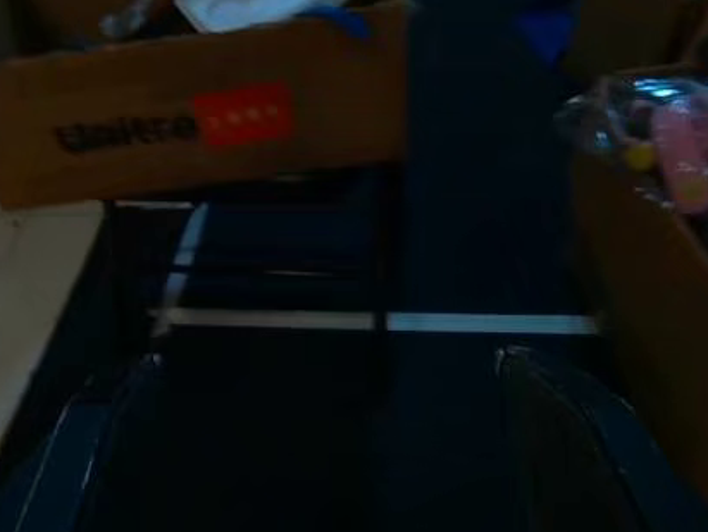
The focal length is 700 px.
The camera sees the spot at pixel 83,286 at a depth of 1.184 metres.
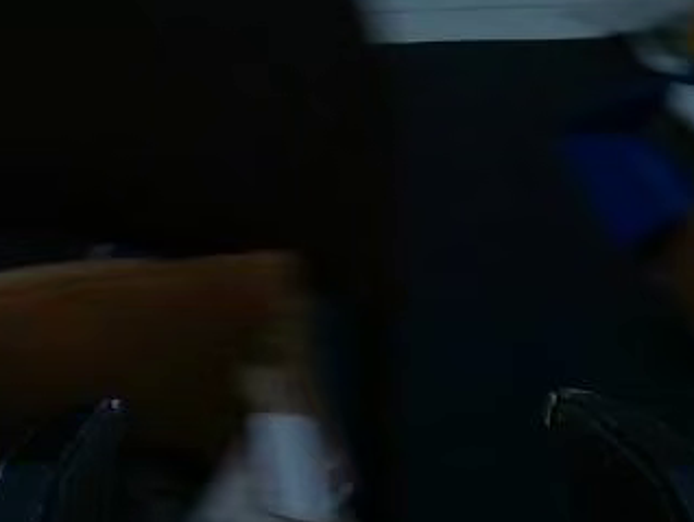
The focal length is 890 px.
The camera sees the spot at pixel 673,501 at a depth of 0.080 metres.
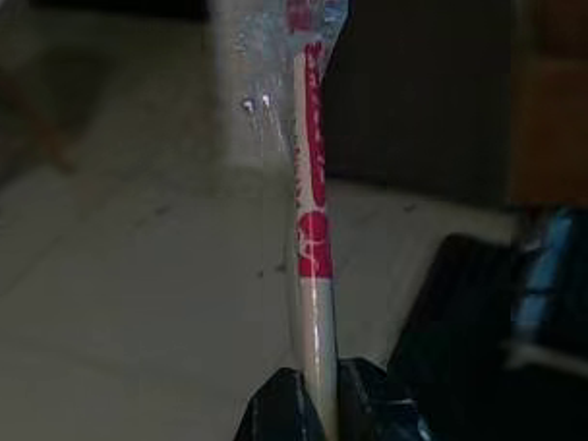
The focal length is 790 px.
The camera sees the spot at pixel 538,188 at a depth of 0.889 metres.
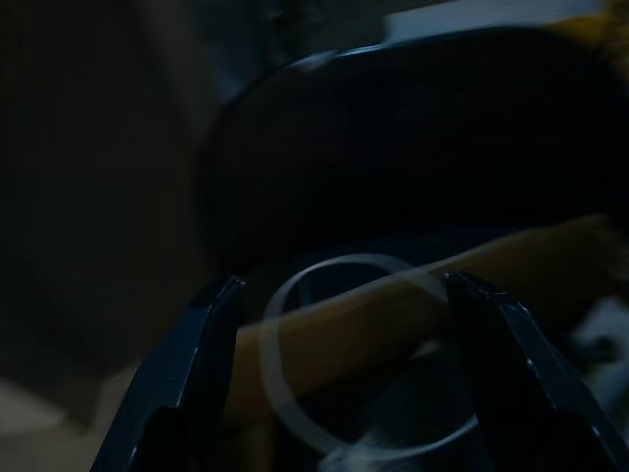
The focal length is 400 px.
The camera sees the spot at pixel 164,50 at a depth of 0.416 metres.
